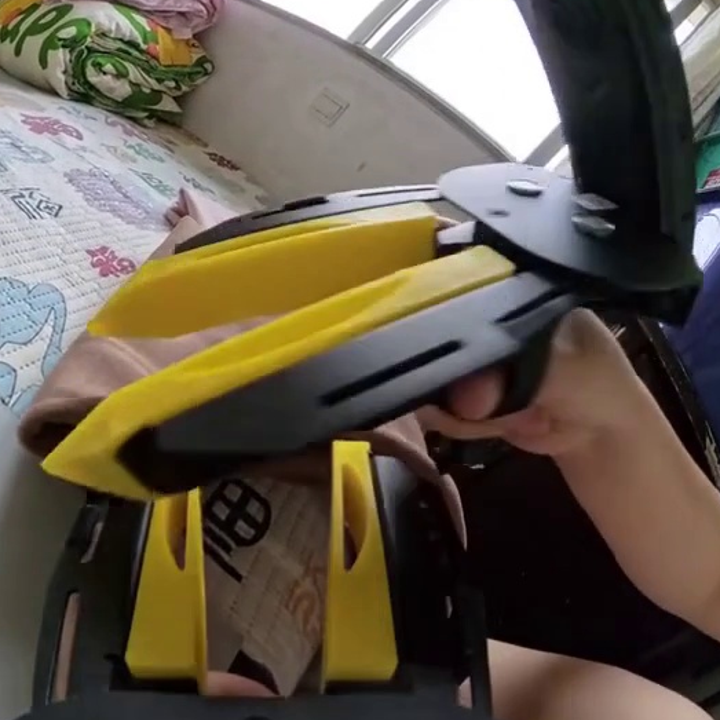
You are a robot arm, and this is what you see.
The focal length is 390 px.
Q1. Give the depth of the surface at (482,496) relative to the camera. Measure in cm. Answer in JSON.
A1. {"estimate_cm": 61.6}

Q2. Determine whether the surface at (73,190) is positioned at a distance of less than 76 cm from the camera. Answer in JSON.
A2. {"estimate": true}

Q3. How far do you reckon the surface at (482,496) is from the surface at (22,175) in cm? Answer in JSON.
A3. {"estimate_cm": 81.5}

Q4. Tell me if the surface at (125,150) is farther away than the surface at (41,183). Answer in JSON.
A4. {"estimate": true}

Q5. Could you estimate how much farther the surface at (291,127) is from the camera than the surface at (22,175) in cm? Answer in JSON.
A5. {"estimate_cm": 89.5}

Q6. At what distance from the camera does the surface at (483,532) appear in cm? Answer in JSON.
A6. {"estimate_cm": 59.9}

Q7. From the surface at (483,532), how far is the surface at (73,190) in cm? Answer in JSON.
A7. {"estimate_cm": 79.3}

